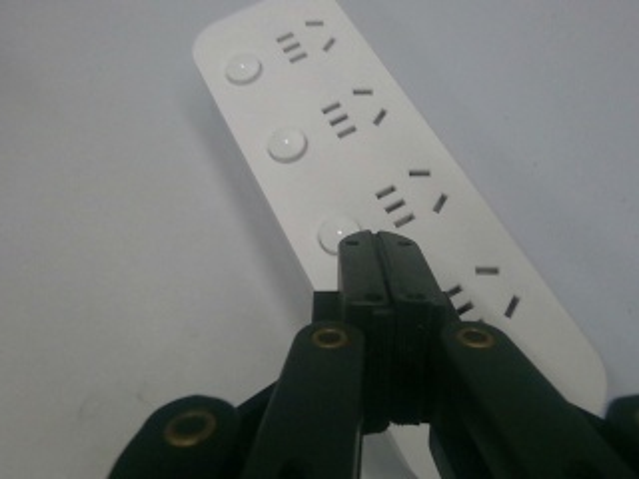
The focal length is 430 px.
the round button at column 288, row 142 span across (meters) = 0.014
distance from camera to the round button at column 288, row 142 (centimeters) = 16.0
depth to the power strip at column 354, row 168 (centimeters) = 15.6
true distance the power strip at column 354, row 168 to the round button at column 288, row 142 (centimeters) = 2.6
